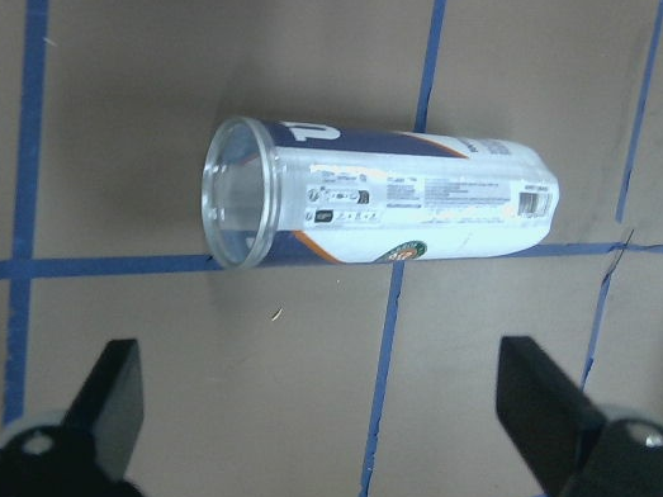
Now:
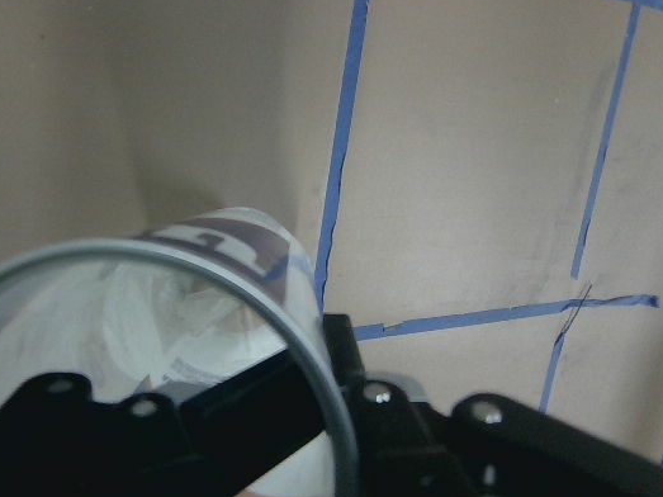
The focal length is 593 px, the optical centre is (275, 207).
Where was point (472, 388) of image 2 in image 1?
[531, 318]
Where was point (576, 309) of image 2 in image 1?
[620, 252]
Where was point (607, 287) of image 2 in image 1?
[647, 233]
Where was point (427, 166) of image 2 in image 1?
[496, 105]
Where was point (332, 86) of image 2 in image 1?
[422, 28]
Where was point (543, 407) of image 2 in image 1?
[592, 344]
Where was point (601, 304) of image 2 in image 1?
[642, 250]
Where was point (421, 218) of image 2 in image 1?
hidden
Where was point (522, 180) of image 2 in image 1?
[574, 125]
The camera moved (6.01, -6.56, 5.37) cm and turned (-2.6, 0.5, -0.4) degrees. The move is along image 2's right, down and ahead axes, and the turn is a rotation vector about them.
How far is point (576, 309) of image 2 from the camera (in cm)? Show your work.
Match in image 1: (620, 252)
Lens distortion: small
Without the rotation = (620, 252) rotated by (2.6, -0.5, 0.4) degrees = (612, 227)
Parallax in y = 227 - 309 = -82 px
Pixels from centre = 227 - 207 = 20 px
Depth = (focal length · move down - pixels from centre · move ahead) / parallax = (593 · (-6.56) - 20 · 5.37) / (-82) = (-3890.08 - 107.4) / (-82) = -3997.48 / (-82) = 48.7 cm
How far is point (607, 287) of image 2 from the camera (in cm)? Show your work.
Match in image 1: (647, 233)
Lens distortion: small
Without the rotation = (647, 233) rotated by (2.6, -0.5, 0.4) degrees = (639, 209)
Parallax in y = 209 - 287 = -78 px
Pixels from centre = 209 - 207 = 2 px
Depth = (focal length · move down - pixels from centre · move ahead) / parallax = (593 · (-6.56) - 2 · 5.37) / (-78) = (-3890.08 - 10.74) / (-78) = -3900.82 / (-78) = 50.0 cm
